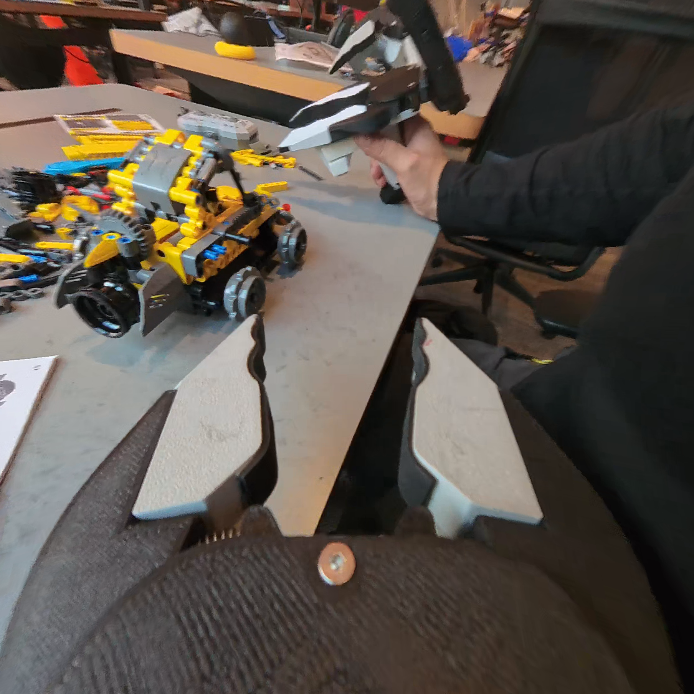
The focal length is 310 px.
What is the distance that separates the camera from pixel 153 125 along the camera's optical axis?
49.4cm

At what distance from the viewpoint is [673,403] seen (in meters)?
0.132

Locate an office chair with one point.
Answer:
(569,134)

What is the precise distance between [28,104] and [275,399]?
2.273 feet

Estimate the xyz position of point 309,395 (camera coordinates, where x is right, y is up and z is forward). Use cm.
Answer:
(-2.3, -3.0, 18.8)

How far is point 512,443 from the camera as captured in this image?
75 mm

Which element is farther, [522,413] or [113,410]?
[113,410]

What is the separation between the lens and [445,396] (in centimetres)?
8.9

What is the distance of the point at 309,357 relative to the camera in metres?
0.209

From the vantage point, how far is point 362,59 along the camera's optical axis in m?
0.575

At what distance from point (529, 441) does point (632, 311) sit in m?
0.142

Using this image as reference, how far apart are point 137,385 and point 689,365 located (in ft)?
0.866

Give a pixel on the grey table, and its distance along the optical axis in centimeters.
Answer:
[330, 337], 22.5 centimeters

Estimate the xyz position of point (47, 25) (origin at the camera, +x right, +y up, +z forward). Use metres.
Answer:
(-1.440, 1.542, 1.443)

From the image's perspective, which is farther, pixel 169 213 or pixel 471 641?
pixel 169 213

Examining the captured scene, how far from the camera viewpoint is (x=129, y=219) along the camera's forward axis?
0.162m

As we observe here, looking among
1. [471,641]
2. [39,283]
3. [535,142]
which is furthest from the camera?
[535,142]

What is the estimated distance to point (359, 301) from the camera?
0.854 ft

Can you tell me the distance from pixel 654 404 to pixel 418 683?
0.529 ft
